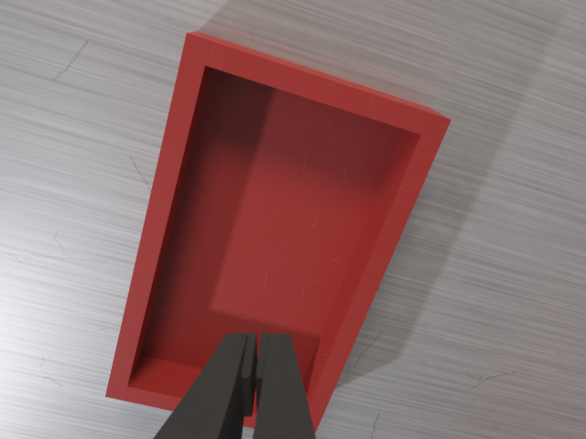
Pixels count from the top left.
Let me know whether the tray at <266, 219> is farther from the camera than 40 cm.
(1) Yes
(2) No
2
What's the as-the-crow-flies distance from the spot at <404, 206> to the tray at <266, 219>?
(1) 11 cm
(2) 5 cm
2
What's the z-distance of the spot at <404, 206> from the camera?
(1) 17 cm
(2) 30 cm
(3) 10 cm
1
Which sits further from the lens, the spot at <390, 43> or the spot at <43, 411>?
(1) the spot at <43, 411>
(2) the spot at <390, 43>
1
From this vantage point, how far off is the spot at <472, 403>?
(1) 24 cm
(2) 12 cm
1
